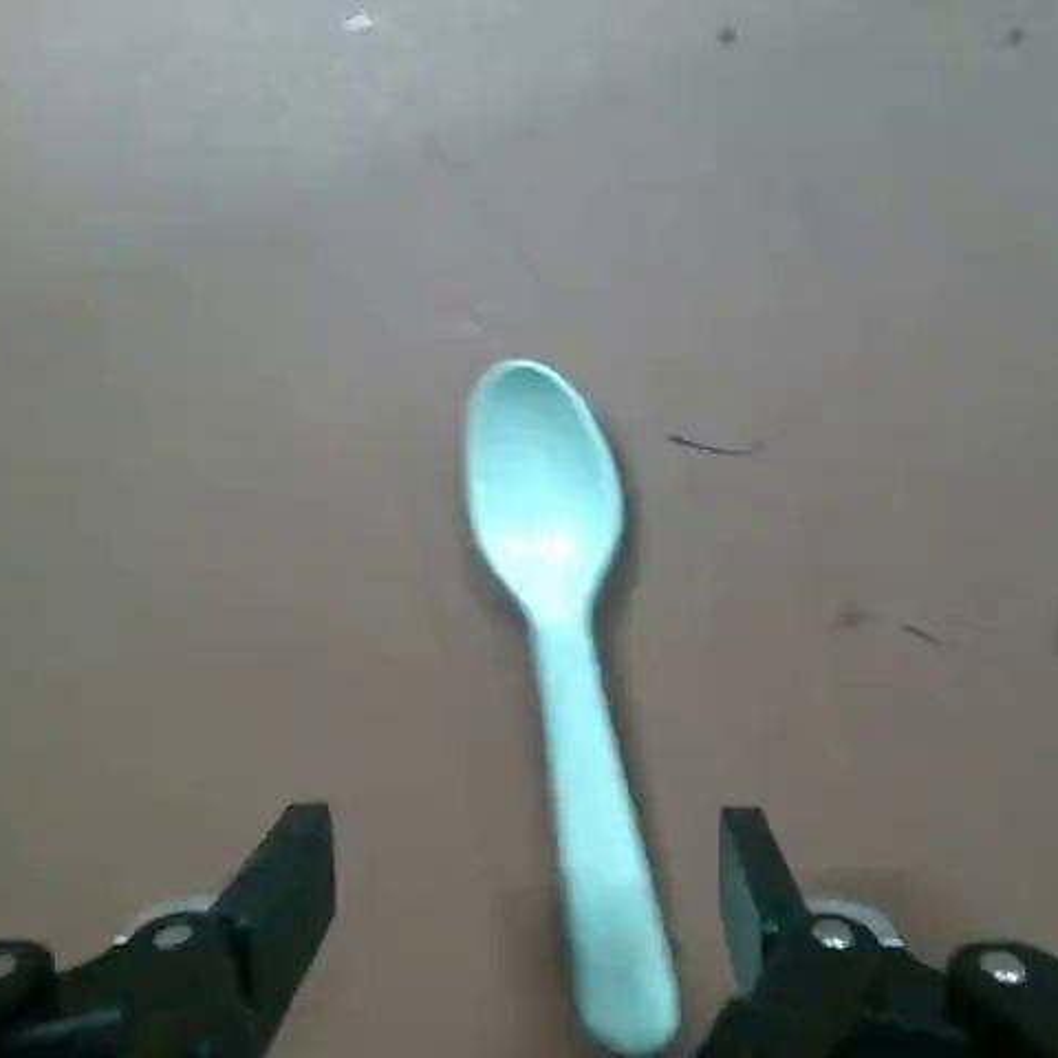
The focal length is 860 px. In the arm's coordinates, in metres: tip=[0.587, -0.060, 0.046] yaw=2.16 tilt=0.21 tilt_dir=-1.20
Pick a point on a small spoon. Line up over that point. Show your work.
Small spoon: pixel (554, 571)
Where the gripper would land: (570, 769)
Gap right in the image ≈ -0.004 m
Gap up in the image ≈ 0.043 m
Image right, in the arm's axes = (cos(yaw), sin(yaw)) = (cos(2.16), sin(2.16)) = (-0.556, 0.831)
Image up, in the arm's axes = (-sin(yaw), cos(yaw)) = (-0.831, -0.556)
Move = gap right × image right + gap up × image up = -0.004 × (-0.556, 0.831) + 0.043 × (-0.831, -0.556) = (-0.034, -0.027) m
Target = tip + move = (0.587, -0.060) + (-0.034, -0.027) = (0.553, -0.087) m
Distance to move = √((-0.034)² + (-0.027)²) = 0.043 m
Lined up to begin with (within 0.02 m)? 0.043 ≥ 0.02, so no
